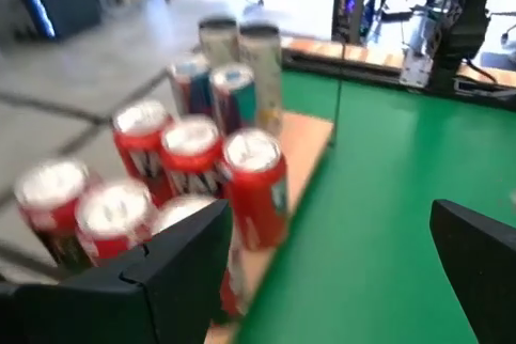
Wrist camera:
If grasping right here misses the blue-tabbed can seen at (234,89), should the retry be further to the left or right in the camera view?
left

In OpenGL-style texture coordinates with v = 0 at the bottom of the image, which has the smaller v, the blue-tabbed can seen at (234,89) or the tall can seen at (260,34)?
the blue-tabbed can

